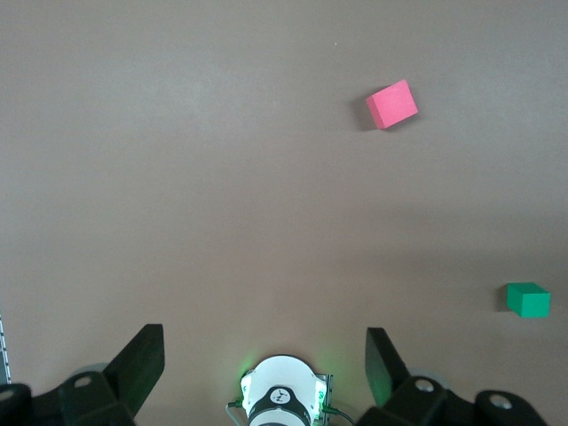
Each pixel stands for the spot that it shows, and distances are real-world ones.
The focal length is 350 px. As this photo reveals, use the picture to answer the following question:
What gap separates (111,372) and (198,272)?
625mm

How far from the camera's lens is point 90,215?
2.331 feet

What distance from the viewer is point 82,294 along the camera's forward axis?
75.1 centimetres

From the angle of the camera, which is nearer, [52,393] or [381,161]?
[52,393]

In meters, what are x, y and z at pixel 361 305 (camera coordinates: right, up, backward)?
(0.156, -0.186, -0.718)

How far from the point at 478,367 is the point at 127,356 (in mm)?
818

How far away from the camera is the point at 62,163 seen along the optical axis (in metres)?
0.690

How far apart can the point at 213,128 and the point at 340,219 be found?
0.303 meters

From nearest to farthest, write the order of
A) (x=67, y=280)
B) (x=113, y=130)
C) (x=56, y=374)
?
(x=113, y=130)
(x=67, y=280)
(x=56, y=374)

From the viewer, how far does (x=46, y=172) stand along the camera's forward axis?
0.696m

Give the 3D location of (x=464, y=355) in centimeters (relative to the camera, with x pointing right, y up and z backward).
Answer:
(38.0, -29.6, -72.8)

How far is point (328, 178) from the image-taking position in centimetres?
66.6

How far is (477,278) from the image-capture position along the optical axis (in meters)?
0.690

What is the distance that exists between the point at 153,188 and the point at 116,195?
79 mm

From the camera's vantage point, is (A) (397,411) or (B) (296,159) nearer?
(A) (397,411)

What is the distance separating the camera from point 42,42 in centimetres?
64.2

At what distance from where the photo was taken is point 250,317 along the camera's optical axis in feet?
2.424

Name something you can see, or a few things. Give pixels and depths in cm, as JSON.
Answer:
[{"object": "red cube", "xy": [392, 104], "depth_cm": 57.9}, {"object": "green cube", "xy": [528, 299], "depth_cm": 64.3}]
